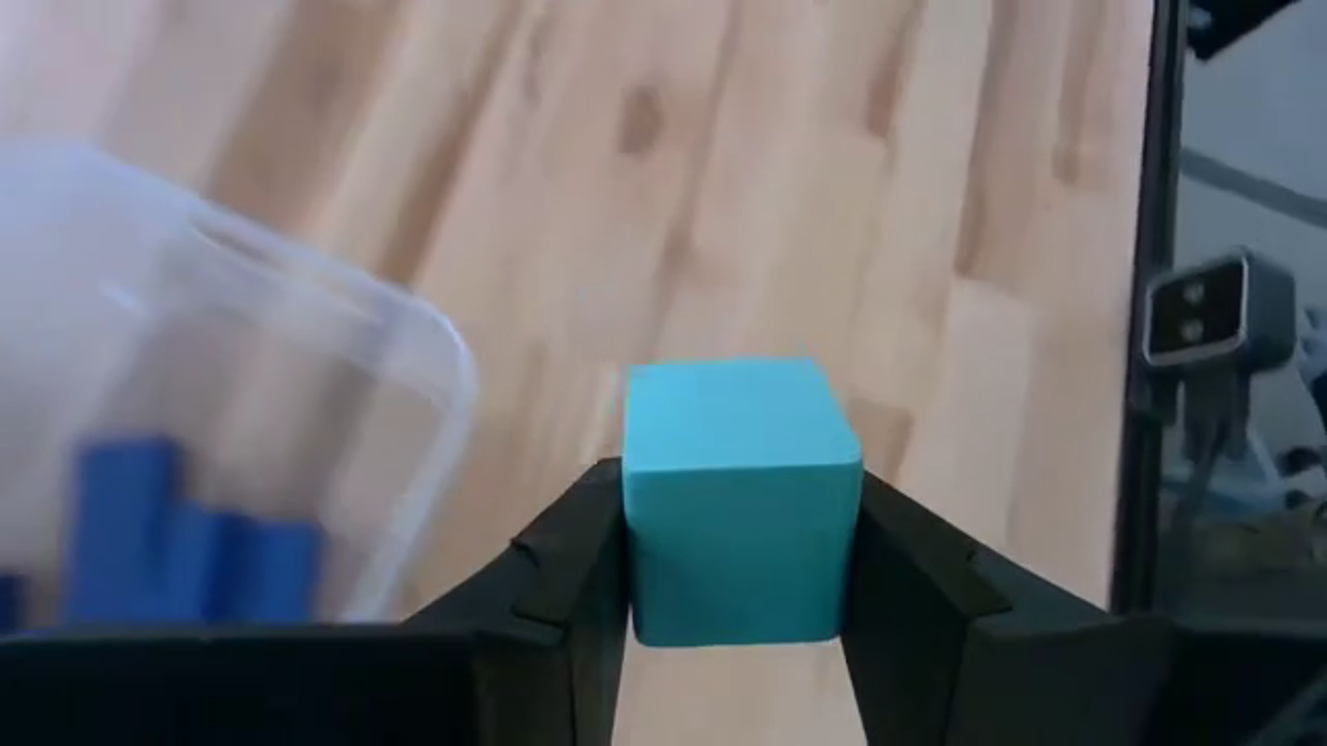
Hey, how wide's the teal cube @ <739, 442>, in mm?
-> 29mm
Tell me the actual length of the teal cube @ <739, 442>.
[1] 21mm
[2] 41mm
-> 2
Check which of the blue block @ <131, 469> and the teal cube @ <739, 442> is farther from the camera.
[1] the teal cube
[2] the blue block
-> 2
